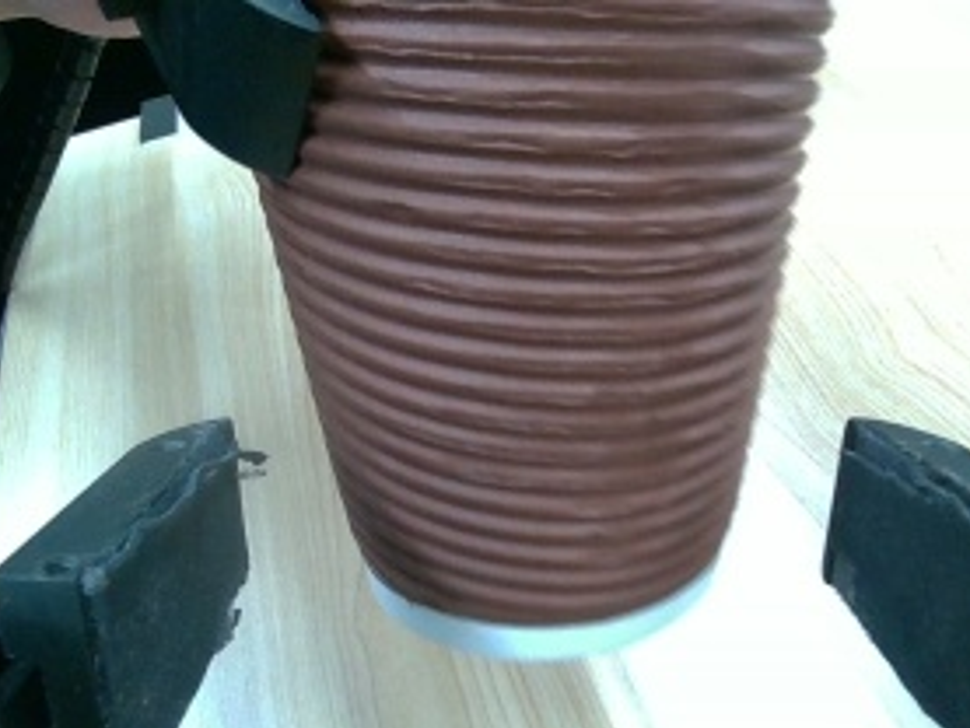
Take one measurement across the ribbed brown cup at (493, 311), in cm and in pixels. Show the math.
Physical size ≈ 6.1 cm
Edges: (292, 311), (772, 311)
Apparent size = 772 - 292 = 480 px
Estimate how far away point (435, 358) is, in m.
0.087
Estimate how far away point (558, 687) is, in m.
0.192
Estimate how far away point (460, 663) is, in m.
0.200
